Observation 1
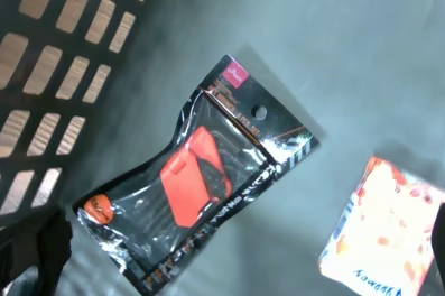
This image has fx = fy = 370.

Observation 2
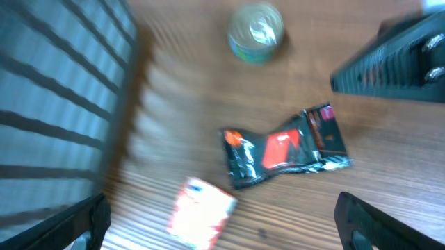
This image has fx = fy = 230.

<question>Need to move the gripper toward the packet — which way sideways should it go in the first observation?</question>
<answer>Left</answer>
